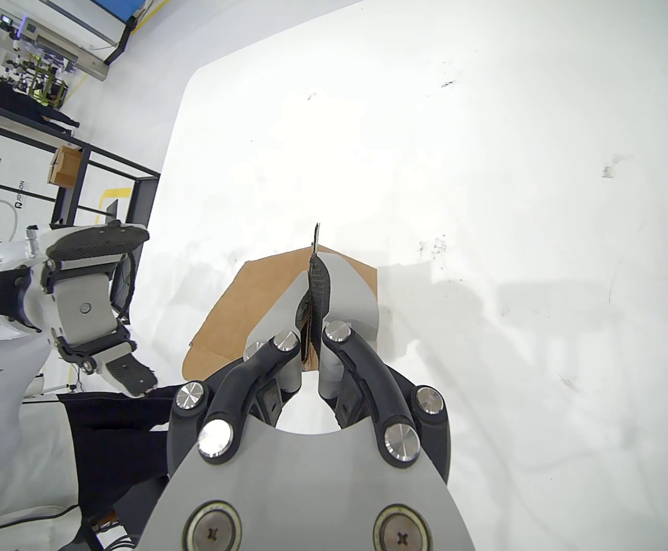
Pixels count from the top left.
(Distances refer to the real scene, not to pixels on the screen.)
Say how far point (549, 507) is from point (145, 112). Best guess: 313.6 cm.
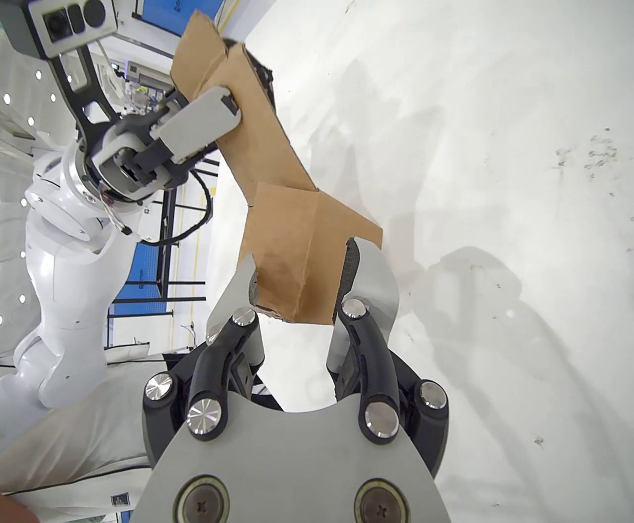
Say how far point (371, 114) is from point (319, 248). Best guess: 15.0 cm.
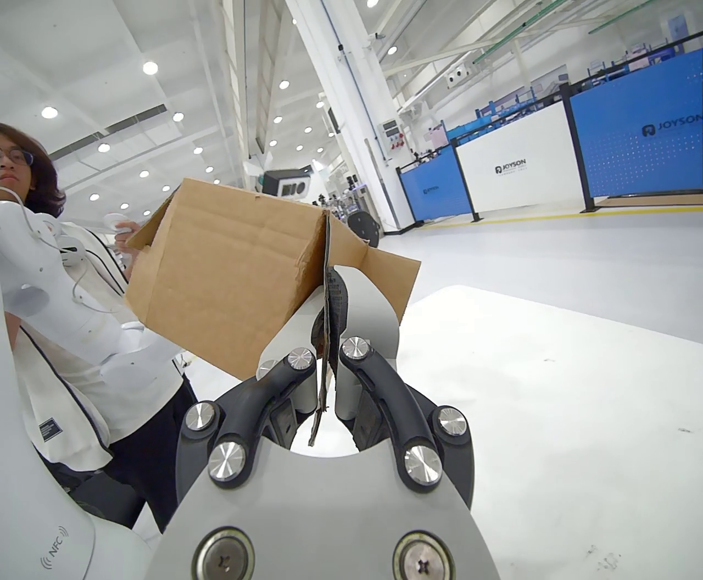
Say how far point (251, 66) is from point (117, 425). Best guess: 535.9 cm.
